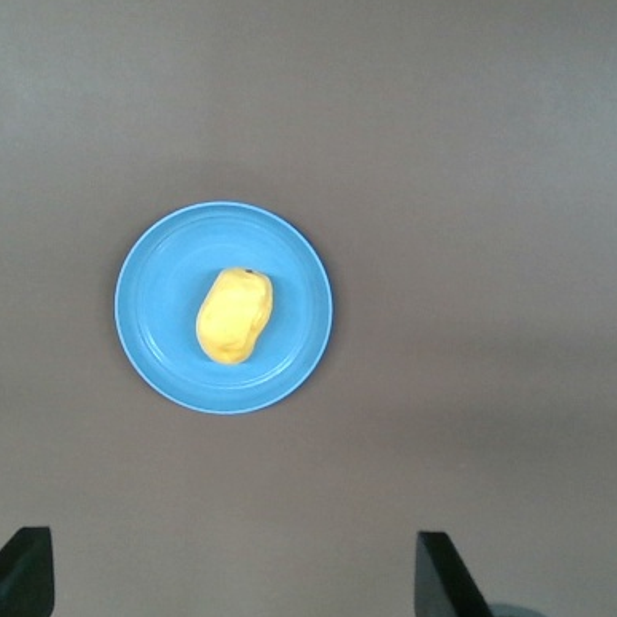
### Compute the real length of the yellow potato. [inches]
3.4in.

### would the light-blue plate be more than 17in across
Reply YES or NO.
NO.

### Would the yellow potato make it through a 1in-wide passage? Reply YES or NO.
NO.

